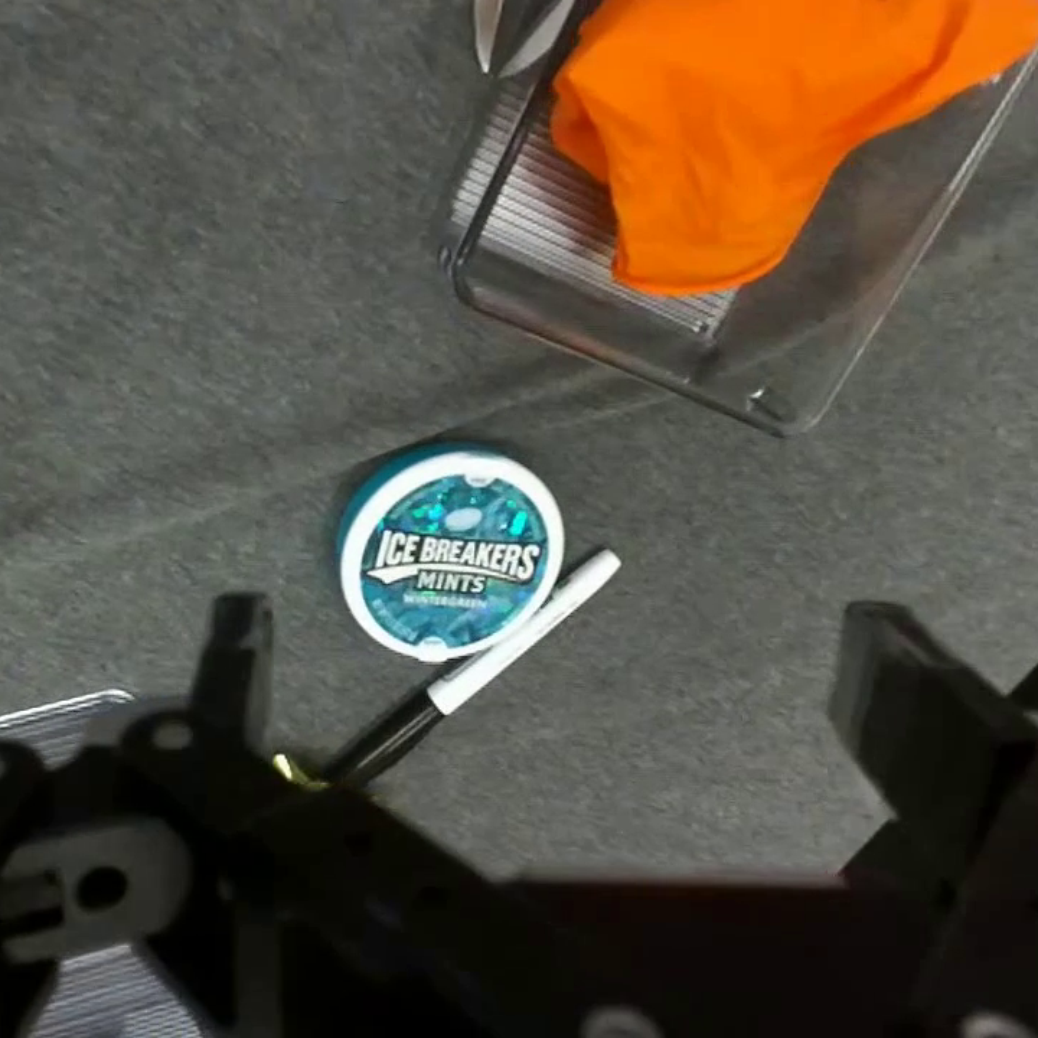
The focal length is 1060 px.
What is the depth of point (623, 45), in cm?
24.0
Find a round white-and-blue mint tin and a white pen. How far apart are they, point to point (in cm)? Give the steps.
Round white-and-blue mint tin: at (453, 528), depth ~ 35.6 cm
White pen: at (382, 744), depth ~ 40.5 cm
Offset in the image plane ~ 8.6 cm
Depth offset = 40.5 - 35.6 = 4.9 cm
Straight-line distance = sqrt(offset in the image plane**2 + depth offset**2) = sqrt(8.6**2 + 4.9**2) = 9.9 cm
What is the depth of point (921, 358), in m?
0.386
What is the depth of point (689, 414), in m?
0.376
